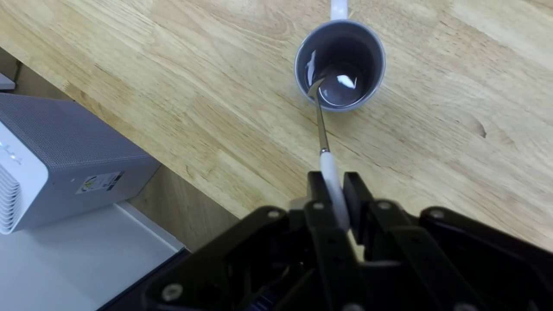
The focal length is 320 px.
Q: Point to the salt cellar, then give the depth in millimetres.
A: salt cellar not found
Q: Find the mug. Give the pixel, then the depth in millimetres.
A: [345, 42], 336 mm
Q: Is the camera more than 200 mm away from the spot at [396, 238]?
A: no
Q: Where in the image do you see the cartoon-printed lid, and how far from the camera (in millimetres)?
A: can't see any cartoon-printed lid
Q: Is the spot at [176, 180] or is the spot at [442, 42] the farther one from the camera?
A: spot at [176, 180]
